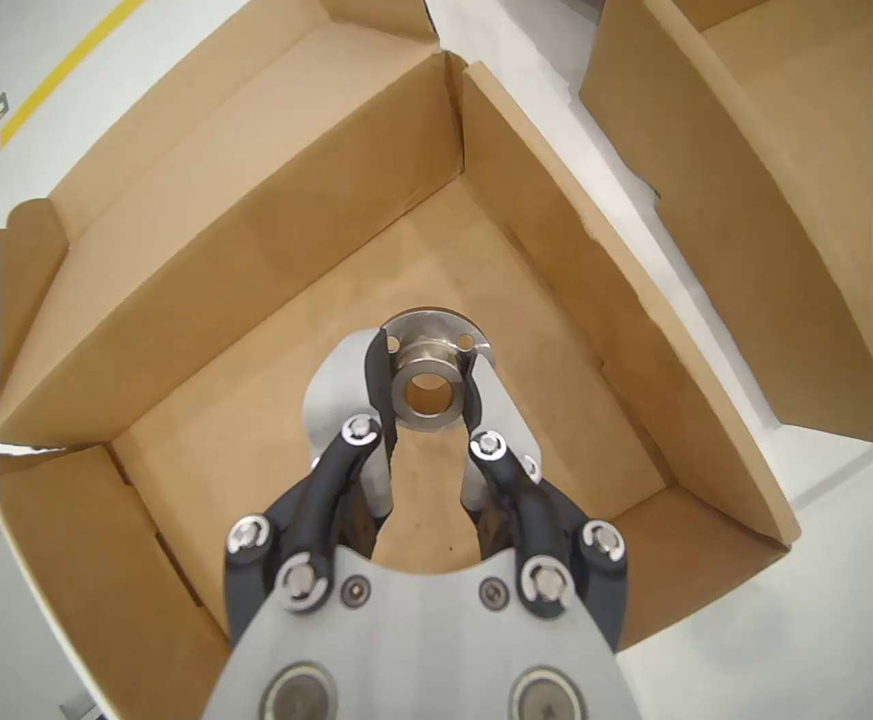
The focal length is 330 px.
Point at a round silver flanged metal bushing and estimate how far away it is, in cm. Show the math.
Position in the image: (434, 343)
Edges: (434, 307), (448, 426)
Size in pixels = √((448 − 434)² + (426 − 307)²) = 120 px
Actual size ≈ 4.8 cm
Depth = focal length × actual size / size in pixels = 330 × 4.8 / 120 = 13.2 cm
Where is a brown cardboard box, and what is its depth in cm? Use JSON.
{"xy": [741, 108], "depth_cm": 10.0}
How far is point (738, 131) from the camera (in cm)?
10.2
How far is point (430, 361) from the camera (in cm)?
12.1
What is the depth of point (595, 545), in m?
0.07
